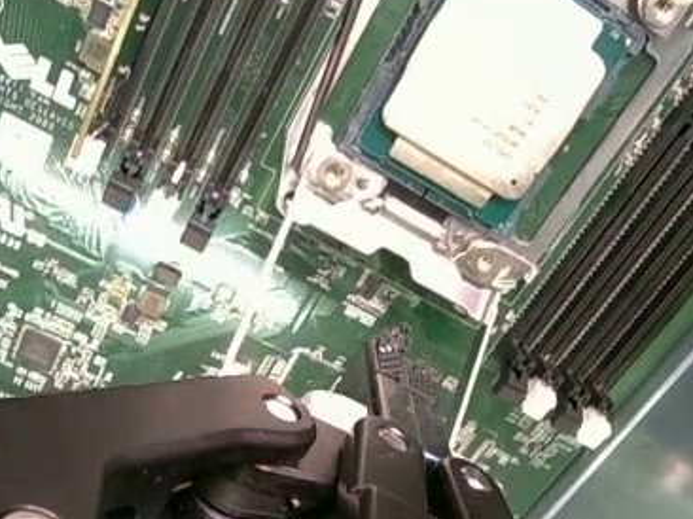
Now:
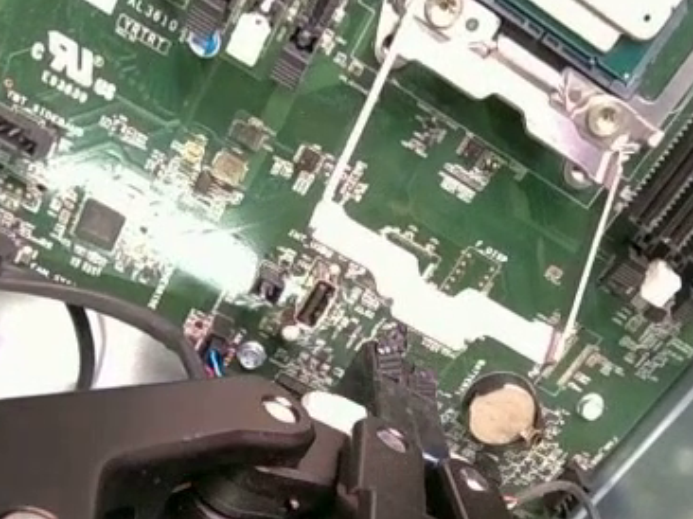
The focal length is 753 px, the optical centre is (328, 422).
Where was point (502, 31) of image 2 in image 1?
[388, 190]
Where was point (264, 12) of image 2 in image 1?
[173, 184]
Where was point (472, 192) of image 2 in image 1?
[373, 317]
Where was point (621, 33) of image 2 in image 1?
[493, 193]
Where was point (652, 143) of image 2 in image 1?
[527, 278]
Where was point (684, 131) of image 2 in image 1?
[554, 270]
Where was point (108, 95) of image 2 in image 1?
[40, 243]
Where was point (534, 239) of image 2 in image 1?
[431, 355]
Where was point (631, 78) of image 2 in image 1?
[505, 227]
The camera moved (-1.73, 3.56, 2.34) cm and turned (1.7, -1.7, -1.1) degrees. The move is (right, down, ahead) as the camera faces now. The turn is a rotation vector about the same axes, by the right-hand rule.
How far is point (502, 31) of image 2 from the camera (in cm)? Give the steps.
Same point in image 1: (388, 190)
Lens distortion: small
Corrected for the turn = (388, 190) rotated by (-1.7, 1.7, 1.1) degrees = (414, 215)
Disparity in y = 215 − 31 = 184 px
Pixels from centre = 215 − 422 = -207 px
Depth = (focal length × move down − pixels from centre × move ahead) ÷ disparity = (753 × 3.56 − (-207) × 2.34) ÷ 184 = (2680.68 − (-484.38)) ÷ 184 = 3165.06 ÷ 184 = 17.2 cm
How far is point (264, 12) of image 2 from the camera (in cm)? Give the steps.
Same point in image 1: (173, 184)
Lens distortion: small
Corrected for the turn = (173, 184) rotated by (-1.7, 1.7, 1.1) degrees = (202, 207)
Disparity in y = 207 − 12 = 195 px
Pixels from centre = 207 − 422 = -215 px
Depth = (focal length × move down − pixels from centre × move ahead) ÷ disparity = (753 × 3.56 − (-215) × 2.34) ÷ 195 = (2680.68 − (-503.1)) ÷ 195 = 3183.78 ÷ 195 = 16.3 cm
